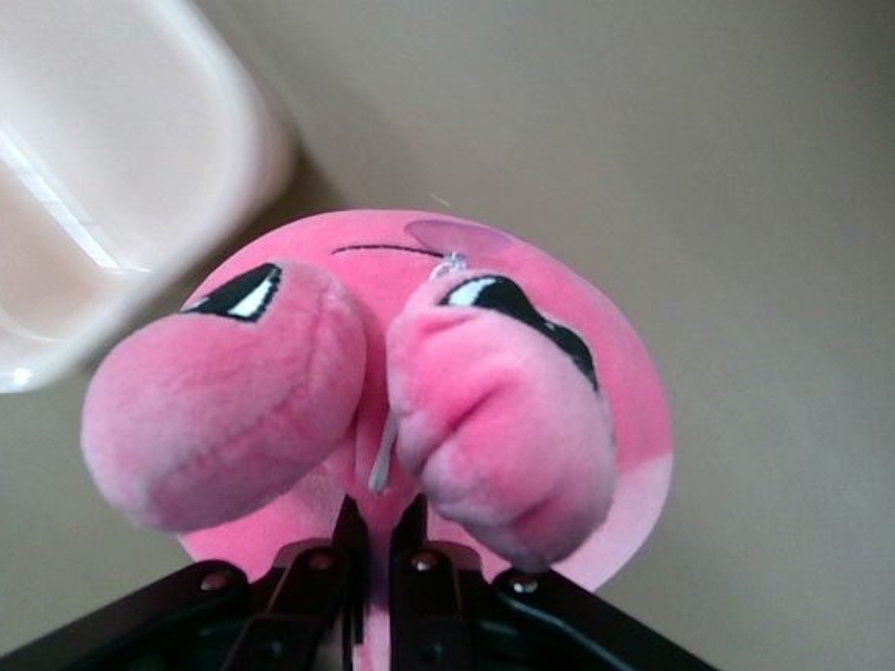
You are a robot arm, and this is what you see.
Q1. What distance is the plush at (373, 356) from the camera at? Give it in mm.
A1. roughly 136 mm

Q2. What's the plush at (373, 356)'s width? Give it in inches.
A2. roughly 3.6 in

